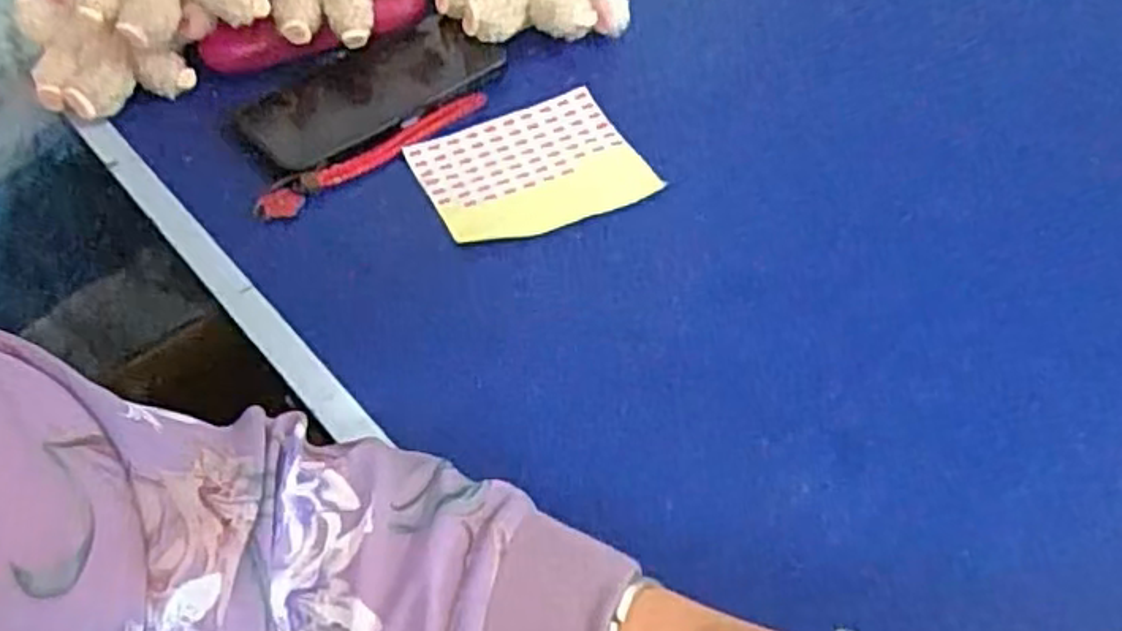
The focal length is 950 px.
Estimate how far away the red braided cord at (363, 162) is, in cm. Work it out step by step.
Edges: (257, 214), (487, 99)
Real size: about 15.0 cm
Size in the image = sqrt((487 - 257)^2 + (214 - 99)^2) = 257 px
Distance = focal length * real size / size in the image = 950 * 15.0 / 257 = 55.4 cm
